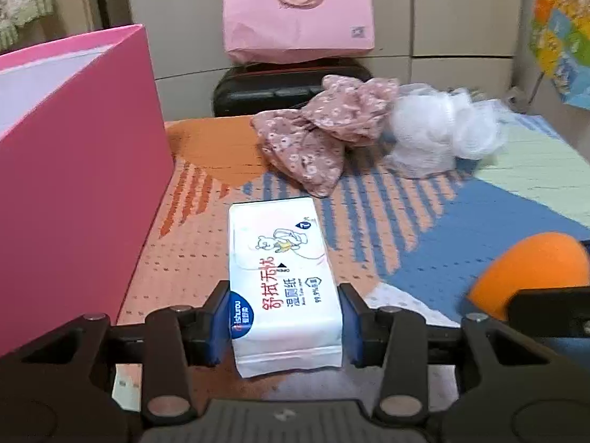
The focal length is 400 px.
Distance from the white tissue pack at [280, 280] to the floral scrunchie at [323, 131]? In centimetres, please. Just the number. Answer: 11.6
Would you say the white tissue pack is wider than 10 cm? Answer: No
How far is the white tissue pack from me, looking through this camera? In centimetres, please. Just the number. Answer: 15.3
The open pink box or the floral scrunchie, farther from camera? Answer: floral scrunchie
